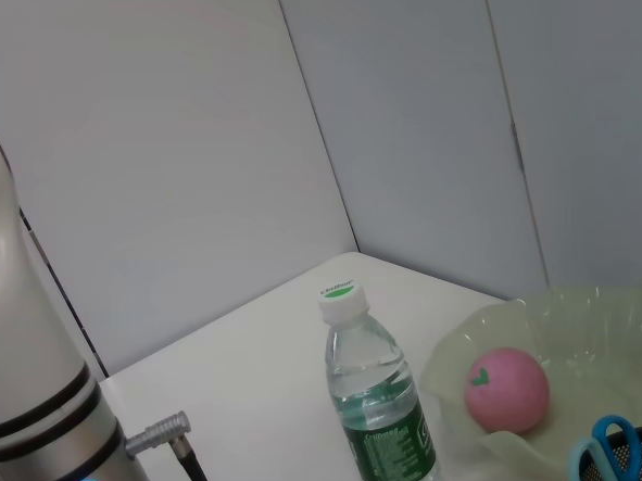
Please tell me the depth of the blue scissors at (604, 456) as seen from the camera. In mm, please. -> 328
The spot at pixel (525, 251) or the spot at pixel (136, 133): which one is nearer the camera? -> spot at pixel (525, 251)
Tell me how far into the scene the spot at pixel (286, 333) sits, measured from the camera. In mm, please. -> 808
